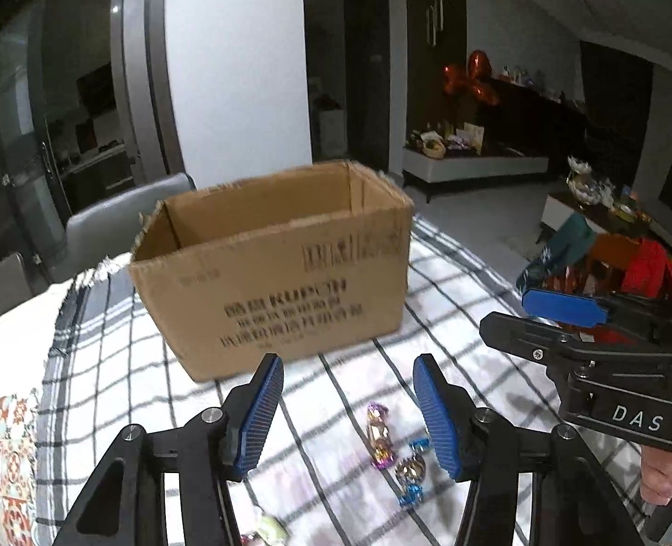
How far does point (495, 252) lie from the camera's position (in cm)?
166.4

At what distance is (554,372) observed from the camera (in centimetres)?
8.7

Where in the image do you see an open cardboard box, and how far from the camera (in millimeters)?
[276,271], 215 millimeters

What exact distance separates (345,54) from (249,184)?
11.104 feet

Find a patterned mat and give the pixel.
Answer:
[5, 461]

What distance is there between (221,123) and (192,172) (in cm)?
25.1

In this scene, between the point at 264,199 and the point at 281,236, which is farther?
the point at 264,199

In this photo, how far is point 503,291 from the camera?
0.352 meters

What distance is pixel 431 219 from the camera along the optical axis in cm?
202.5

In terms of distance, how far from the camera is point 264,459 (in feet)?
0.678

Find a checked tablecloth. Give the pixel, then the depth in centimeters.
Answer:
[446, 304], 34.3 centimeters

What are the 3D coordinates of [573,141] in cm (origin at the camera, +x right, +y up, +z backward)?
(314.3, 182.9, -262.3)

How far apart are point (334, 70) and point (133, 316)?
3517 millimetres

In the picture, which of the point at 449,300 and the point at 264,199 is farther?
the point at 449,300

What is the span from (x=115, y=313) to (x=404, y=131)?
2.491m

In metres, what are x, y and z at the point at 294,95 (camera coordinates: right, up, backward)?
(-0.191, 0.794, -1.121)

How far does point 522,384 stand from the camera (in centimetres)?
24.2

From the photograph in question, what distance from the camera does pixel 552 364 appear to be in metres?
0.090

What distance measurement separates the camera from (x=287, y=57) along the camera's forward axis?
1.000 meters

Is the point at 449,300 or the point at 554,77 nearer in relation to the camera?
the point at 449,300
